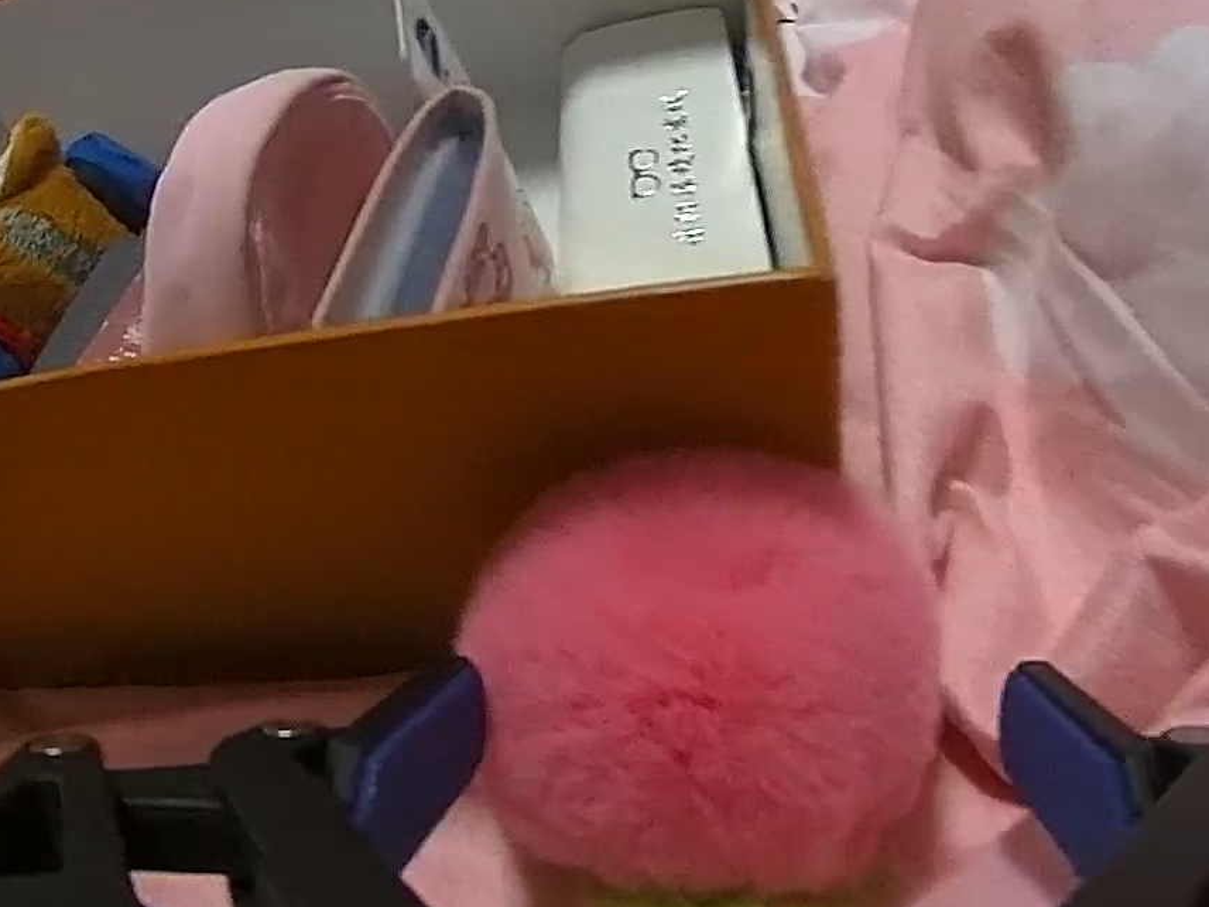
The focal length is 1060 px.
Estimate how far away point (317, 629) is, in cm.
21.6
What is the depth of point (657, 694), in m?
0.153
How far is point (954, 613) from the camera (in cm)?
21.8
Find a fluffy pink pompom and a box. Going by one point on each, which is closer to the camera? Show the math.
Fluffy pink pompom: pixel (697, 637), depth: about 15.5 cm
Box: pixel (288, 503), depth: about 18.2 cm
Compare the depths: 15.5 < 18.2
Closer to the camera: fluffy pink pompom
